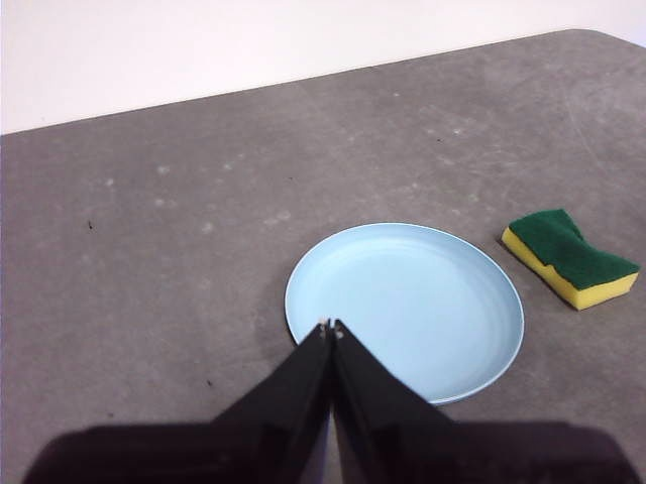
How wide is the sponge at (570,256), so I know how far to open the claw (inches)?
2.3 inches.

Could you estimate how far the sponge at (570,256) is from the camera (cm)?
43.4 centimeters.

